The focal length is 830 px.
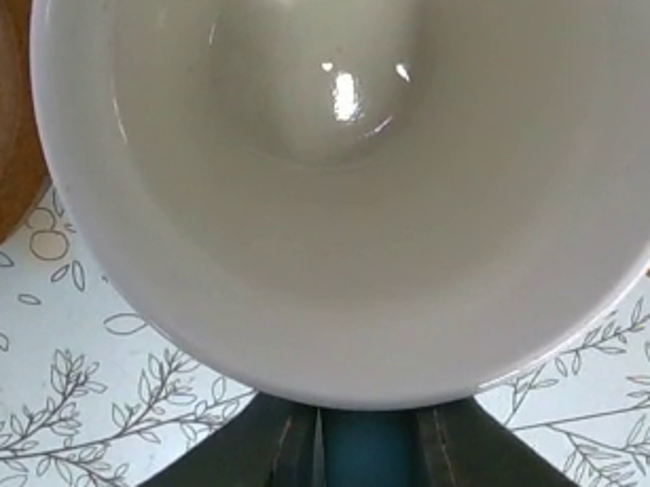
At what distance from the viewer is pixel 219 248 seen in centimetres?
11.5

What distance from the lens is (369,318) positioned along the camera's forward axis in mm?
112

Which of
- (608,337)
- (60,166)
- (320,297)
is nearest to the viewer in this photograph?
(60,166)

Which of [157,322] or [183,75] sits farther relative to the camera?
[183,75]

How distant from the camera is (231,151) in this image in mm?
134

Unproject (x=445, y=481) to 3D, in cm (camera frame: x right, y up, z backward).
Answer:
(1.2, -2.4, -8.3)

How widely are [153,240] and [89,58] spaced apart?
2.3cm

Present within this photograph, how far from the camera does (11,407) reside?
0.213m

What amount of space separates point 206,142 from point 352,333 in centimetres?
4.0

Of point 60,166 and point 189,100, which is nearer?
point 60,166

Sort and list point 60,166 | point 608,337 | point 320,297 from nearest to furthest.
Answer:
1. point 60,166
2. point 320,297
3. point 608,337

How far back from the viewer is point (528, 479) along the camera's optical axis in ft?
0.273

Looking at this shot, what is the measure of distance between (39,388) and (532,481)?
161 millimetres

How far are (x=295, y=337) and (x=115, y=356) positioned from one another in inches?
4.66

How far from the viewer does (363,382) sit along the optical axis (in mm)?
102

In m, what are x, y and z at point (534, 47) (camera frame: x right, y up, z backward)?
(0.032, 0.030, -0.125)

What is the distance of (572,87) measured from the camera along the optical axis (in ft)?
0.390

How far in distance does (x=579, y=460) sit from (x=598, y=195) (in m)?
0.146

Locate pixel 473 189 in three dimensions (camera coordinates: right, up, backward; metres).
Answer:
(0.023, 0.008, -0.128)

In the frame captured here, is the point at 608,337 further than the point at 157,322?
Yes

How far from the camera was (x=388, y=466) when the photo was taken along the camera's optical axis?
4.36 inches

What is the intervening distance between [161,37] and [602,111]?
63 millimetres

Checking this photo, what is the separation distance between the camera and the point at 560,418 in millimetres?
230
